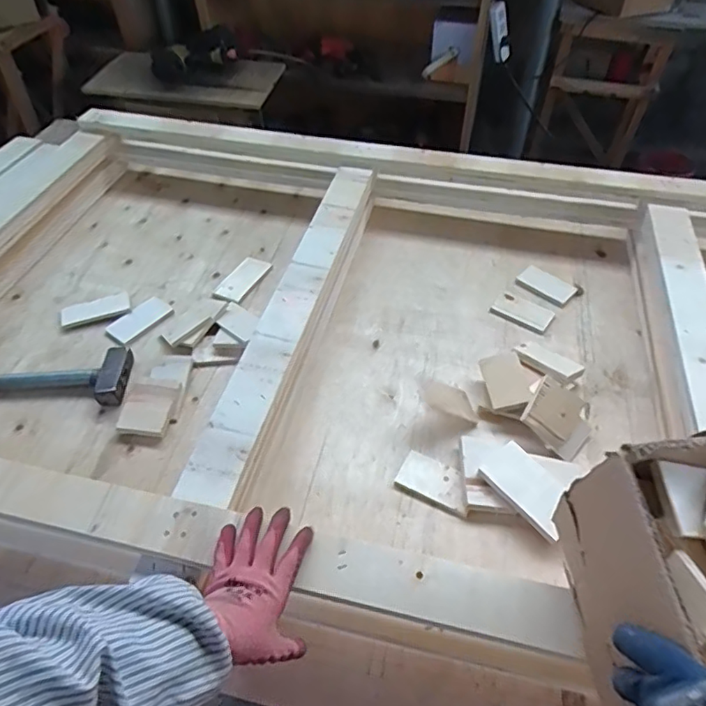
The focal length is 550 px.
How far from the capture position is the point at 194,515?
61.0 centimetres

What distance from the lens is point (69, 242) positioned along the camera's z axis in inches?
52.19

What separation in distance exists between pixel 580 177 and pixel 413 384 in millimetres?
596

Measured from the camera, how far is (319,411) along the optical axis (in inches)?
34.25

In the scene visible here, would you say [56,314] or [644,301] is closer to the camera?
[644,301]

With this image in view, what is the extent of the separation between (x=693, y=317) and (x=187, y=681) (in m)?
0.83

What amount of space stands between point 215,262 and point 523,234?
678 millimetres

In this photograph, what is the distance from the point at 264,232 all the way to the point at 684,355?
0.86 meters

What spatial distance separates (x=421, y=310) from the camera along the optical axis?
103.1 cm

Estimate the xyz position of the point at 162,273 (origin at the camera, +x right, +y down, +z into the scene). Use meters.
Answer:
(-0.413, -0.173, 1.187)

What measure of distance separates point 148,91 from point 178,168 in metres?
1.38

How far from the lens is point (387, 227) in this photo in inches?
48.98

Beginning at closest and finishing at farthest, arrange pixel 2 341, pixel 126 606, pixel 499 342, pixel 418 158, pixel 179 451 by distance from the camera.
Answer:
pixel 126 606
pixel 179 451
pixel 499 342
pixel 2 341
pixel 418 158

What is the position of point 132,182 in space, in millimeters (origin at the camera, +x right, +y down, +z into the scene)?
(-606, -468, 1502)

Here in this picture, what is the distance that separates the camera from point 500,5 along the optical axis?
6.218 feet

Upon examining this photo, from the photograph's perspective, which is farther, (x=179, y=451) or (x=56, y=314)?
(x=56, y=314)

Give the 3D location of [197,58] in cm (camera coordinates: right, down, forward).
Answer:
(-64.3, -121.6, 225.7)

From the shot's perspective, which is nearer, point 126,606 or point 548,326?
point 126,606

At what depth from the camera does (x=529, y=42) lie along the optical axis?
2.06 metres

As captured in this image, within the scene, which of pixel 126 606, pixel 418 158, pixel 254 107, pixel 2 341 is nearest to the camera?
pixel 126 606

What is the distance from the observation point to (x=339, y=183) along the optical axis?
1.16 m

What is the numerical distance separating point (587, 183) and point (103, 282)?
1.04 m

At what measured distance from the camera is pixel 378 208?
1.28 m
